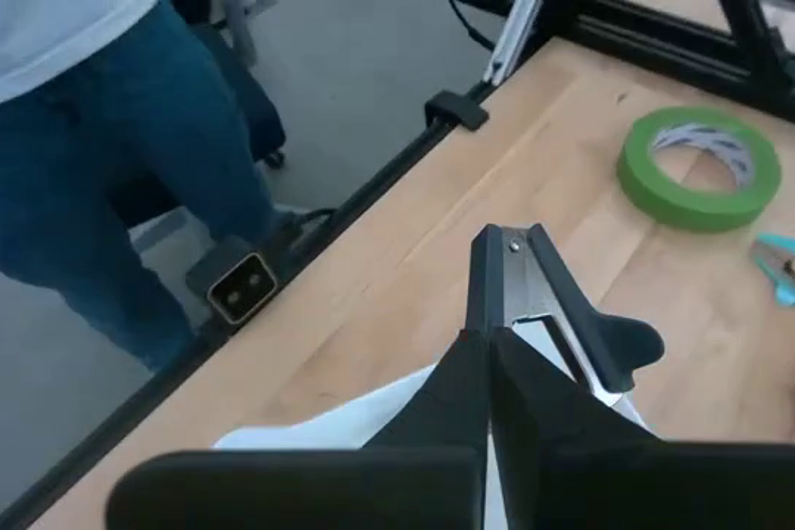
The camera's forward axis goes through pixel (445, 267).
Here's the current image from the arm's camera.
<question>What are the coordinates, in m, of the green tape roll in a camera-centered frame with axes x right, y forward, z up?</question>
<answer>[0.184, 0.354, 0.045]</answer>
